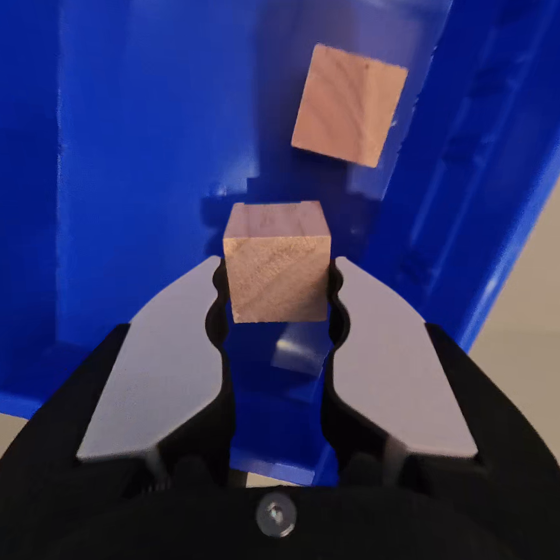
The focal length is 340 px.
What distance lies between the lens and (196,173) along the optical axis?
7.46 inches

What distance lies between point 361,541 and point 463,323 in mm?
77

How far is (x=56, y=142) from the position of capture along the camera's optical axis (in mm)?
186

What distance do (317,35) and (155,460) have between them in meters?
0.19

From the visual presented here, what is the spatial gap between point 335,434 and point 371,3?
7.32 inches

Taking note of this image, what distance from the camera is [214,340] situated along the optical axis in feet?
0.33

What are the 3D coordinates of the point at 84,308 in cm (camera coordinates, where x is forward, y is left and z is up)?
(22.5, 12.9, -1.9)

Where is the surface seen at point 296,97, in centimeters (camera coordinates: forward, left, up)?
(17.3, -0.9, 9.4)

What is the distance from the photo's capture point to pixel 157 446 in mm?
63

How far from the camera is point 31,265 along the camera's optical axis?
0.19m

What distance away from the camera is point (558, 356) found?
0.22 m

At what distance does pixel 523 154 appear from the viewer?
0.10m

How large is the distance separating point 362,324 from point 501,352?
7.02 inches

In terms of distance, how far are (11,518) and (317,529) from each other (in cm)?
4.8

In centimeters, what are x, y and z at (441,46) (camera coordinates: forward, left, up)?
(15.6, -7.5, 10.8)

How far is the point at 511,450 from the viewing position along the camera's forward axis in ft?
0.20

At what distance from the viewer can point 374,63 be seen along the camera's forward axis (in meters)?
0.13
